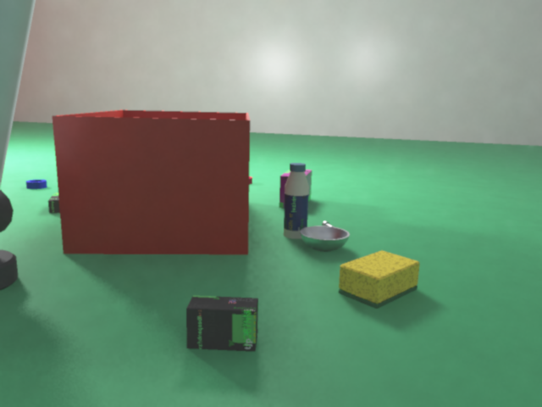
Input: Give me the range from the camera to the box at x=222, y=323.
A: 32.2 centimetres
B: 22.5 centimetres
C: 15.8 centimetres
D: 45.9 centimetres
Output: D
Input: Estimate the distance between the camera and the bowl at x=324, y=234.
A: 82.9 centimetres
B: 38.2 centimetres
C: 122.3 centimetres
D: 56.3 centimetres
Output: A
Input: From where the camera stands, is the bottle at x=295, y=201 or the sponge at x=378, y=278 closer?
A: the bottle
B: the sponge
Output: B
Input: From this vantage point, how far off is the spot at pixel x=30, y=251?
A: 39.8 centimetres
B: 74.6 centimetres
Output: B
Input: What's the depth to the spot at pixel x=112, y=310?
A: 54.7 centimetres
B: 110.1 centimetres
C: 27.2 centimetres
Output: A
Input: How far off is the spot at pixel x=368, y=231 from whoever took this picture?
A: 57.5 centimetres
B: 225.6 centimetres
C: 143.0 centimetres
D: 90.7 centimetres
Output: D
